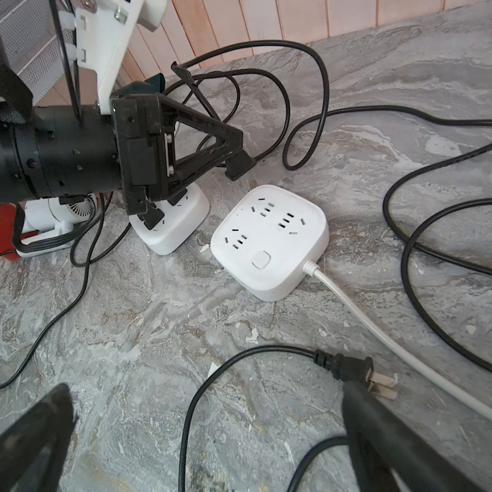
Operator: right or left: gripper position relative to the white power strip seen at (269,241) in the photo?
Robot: Left.
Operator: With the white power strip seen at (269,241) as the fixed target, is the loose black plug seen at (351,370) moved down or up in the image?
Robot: Up.
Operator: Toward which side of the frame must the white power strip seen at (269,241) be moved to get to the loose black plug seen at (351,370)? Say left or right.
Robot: Right.
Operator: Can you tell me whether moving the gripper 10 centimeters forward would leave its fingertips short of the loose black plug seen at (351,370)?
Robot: Nope.
